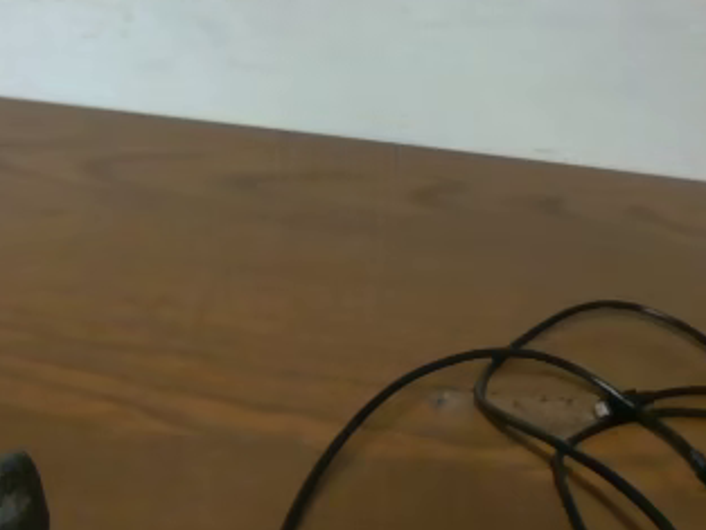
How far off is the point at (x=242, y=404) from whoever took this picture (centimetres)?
34.2 centimetres
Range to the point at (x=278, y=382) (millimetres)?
355 millimetres
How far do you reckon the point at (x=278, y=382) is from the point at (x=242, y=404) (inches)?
0.9 inches
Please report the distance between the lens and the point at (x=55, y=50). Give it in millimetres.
591 millimetres
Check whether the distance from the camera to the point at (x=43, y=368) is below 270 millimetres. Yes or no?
no
